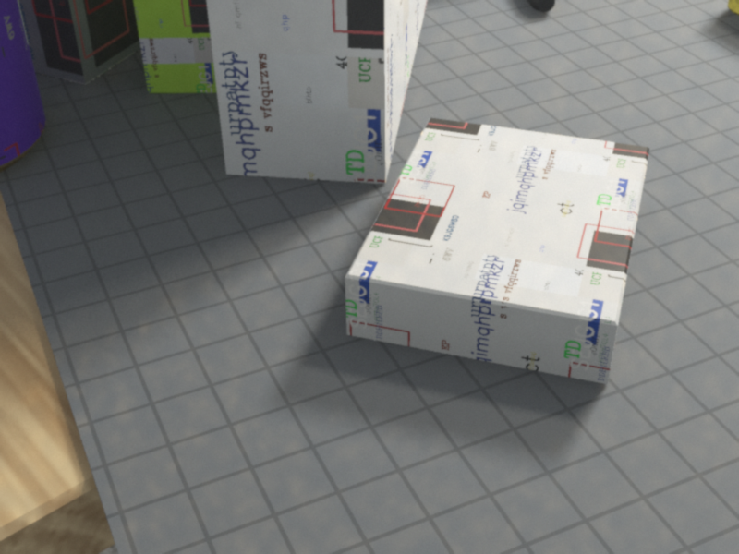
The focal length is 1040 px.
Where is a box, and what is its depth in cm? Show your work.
Location: (502, 249)
Edges: (376, 220), (628, 266)
Apparent size = √((628 − 376)² + (266 − 220)²) = 256 px
Real size ≈ 7.3 cm
Depth = focal length × real size / apparent size = 1040 × 7.3 / 256 = 29.7 cm
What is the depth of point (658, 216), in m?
0.345
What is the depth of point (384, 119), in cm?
34.7
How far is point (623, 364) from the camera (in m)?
0.288
